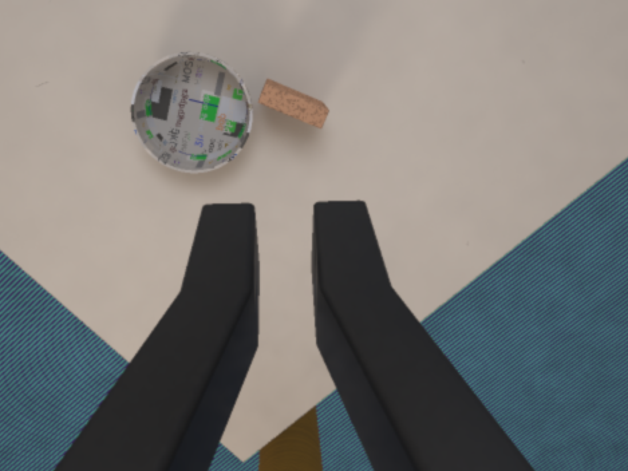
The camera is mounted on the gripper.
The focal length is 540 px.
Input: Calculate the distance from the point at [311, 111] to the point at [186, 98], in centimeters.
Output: 10 centimetres
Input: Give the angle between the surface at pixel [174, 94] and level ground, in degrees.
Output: 0°
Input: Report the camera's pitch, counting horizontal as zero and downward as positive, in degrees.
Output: 70°
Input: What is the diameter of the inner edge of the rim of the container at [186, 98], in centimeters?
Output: 7 centimetres
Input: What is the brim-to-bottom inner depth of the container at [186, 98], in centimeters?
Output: 3 centimetres
